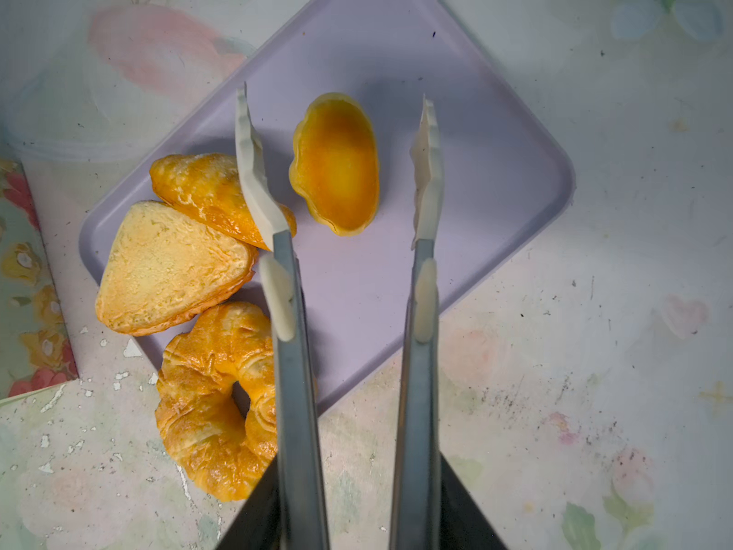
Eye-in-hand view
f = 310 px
Depth order question: does the surface at [616, 404] come after the surface at [398, 497] going away from the camera?

Yes

Determine the distance from the surface at [616, 404] to the surface at [260, 371]. In inches, please. Round it. Use a full sentence.

The straight-line distance between the surface at [616, 404] and the surface at [260, 371] is 11 inches.

Depth-wise, the surface at [367, 85] or the surface at [260, 371]: which comes first? Use a full sentence.

Between the surface at [367, 85] and the surface at [260, 371], the one closer to the camera is the surface at [260, 371].

How far off is the surface at [398, 497] from the surface at [591, 363], in inches? Round it. Use a full sentence.

The distance from the surface at [591, 363] to the surface at [398, 497] is 11 inches.

Estimate depth: the surface at [591, 363]. In inches, please. Round it. Use a full sentence.

Relative to the camera, the surface at [591, 363] sits at a depth of 10 inches.

Determine whether the surface at [553, 399] is located at a distance greater than 20 inches from the camera.

No

How far does the camera sit from the surface at [700, 88], in inches? Round it. Use a full sentence.

Measured from the camera, the surface at [700, 88] is 11 inches away.

